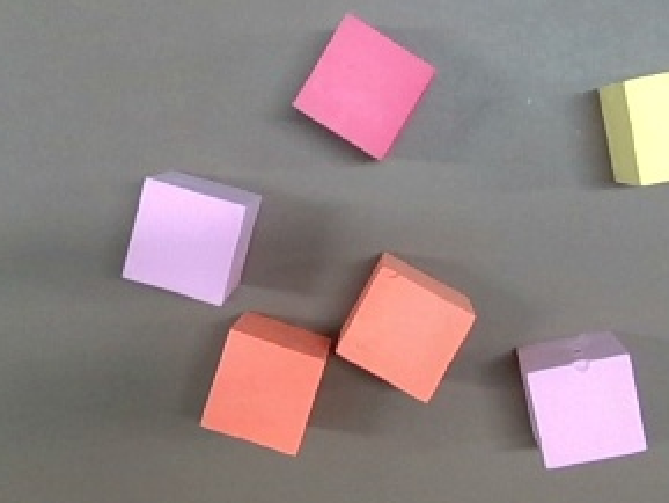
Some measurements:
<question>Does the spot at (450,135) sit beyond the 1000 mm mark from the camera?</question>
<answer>No</answer>
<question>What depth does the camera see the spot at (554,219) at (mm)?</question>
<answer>553 mm, roughly.</answer>
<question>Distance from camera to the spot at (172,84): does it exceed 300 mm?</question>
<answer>Yes</answer>
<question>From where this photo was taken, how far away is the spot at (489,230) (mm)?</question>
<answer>Close to 558 mm.</answer>
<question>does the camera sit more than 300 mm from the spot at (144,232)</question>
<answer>Yes</answer>
